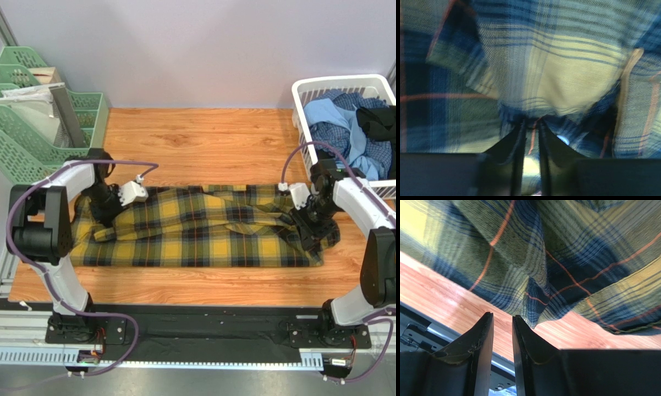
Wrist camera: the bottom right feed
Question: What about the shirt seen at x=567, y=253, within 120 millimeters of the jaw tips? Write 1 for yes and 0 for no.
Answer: 1

